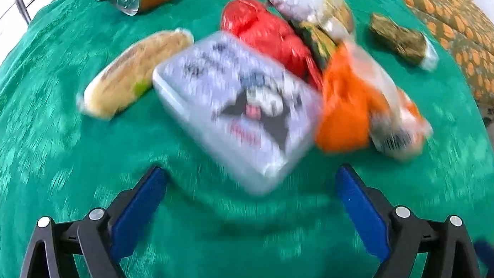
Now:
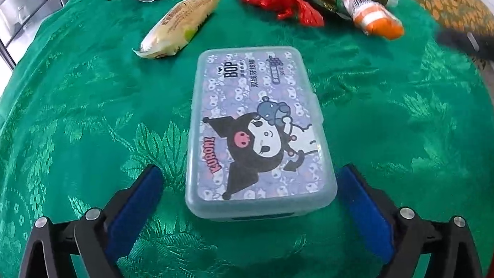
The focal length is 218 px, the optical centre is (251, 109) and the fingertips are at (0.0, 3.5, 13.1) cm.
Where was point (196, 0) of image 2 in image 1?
[158, 42]
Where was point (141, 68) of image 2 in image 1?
[84, 119]
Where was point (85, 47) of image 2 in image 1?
[54, 64]
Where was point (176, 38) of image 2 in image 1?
[115, 98]
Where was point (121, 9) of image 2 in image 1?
[101, 19]
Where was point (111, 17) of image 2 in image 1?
[88, 28]
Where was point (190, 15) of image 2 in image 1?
[145, 62]
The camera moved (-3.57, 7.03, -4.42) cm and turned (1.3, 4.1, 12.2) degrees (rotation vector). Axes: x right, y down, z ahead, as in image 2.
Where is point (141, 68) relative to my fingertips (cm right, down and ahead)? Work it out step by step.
Same point in image 1: (84, 119)
Lens distortion: too large to triangulate
Depth by eye ≈ 15.9 cm
Right of the camera ≈ -9.0 cm
Down from the camera ≈ -3.4 cm
From the fingertips = (right, down, depth) - fingertips = (-9.0, -3.4, 15.9) - (0.0, 3.5, 13.1) = (-9.0, -6.9, 2.8) cm
If I closed now, would that point be between the fingertips? no
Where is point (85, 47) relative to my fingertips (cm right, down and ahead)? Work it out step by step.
Same point in image 1: (54, 64)
Lens distortion: too large to triangulate
Depth by eye ≈ 17.9 cm
Right of the camera ≈ -18.1 cm
Down from the camera ≈ -6.7 cm
From the fingertips = (right, down, depth) - fingertips = (-18.1, -6.7, 17.9) - (0.0, 3.5, 13.1) = (-18.1, -10.2, 4.8) cm
If I closed now, would that point be between the fingertips? no
